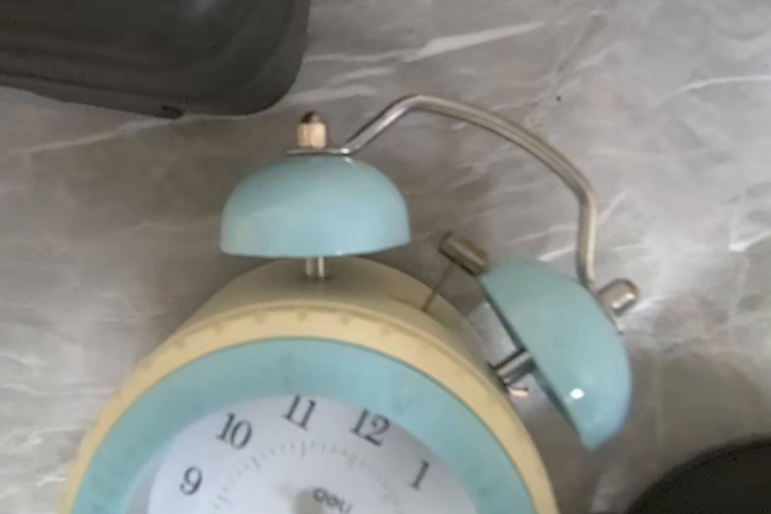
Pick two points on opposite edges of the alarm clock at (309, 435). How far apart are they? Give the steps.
Actual size ≈ 6.9 cm
Edge pixels: (126, 380), (556, 510)
Size in pixels = √((556 - 126)² + (510 - 380)²) = 449 px
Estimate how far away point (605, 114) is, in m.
0.135
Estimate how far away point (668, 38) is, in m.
0.133
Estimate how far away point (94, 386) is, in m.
0.144
